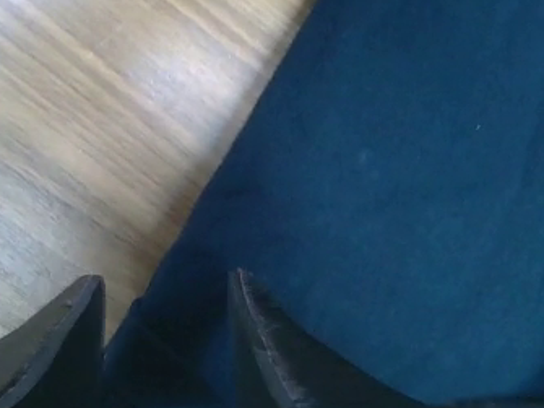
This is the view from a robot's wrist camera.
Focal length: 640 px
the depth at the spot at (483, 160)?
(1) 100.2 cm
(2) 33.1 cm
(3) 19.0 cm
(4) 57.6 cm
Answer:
(3) 19.0 cm
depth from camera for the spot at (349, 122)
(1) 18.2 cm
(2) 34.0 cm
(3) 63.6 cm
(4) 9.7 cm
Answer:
(1) 18.2 cm
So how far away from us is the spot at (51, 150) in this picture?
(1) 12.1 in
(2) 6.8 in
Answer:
(2) 6.8 in
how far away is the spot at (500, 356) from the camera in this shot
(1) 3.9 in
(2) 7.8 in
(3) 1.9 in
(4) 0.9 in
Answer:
(2) 7.8 in
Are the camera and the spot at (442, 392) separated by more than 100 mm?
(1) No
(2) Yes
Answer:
(2) Yes
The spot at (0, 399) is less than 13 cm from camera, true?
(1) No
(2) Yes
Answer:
(2) Yes
